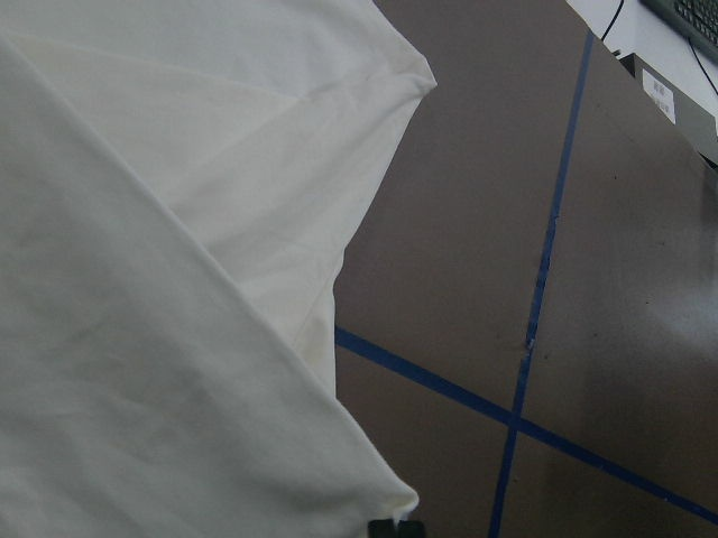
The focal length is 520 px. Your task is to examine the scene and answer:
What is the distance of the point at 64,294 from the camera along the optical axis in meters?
0.194

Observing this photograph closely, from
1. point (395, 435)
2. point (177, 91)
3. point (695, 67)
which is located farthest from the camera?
point (695, 67)

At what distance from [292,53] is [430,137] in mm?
113

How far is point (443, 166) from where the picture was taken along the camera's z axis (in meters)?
0.372

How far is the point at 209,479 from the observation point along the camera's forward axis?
195 mm

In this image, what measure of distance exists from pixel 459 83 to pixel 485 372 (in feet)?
0.708

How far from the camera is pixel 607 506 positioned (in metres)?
0.420

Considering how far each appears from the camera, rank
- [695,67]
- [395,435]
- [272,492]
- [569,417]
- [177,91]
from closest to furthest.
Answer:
[272,492], [177,91], [395,435], [569,417], [695,67]

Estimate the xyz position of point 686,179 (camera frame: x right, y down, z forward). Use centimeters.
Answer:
(37.5, -10.6, 59.8)

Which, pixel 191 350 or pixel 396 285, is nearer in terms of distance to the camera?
pixel 191 350

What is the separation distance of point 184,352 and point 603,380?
374 mm

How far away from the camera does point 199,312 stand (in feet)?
0.642

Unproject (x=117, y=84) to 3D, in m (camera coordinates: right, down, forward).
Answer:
(-0.115, -0.089, 0.246)

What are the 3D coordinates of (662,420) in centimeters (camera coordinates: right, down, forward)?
(28.4, 14.0, 48.9)

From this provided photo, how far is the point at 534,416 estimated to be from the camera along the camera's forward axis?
1.262ft

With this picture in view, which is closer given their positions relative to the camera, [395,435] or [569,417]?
[395,435]

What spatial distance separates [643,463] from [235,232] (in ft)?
1.362

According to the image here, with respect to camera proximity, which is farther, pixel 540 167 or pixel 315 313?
pixel 540 167

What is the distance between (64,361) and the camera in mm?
197

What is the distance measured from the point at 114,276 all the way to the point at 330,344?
0.398 feet

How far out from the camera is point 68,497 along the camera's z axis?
19.7 cm

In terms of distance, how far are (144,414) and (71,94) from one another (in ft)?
0.482

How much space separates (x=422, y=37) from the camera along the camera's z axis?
38.0 centimetres
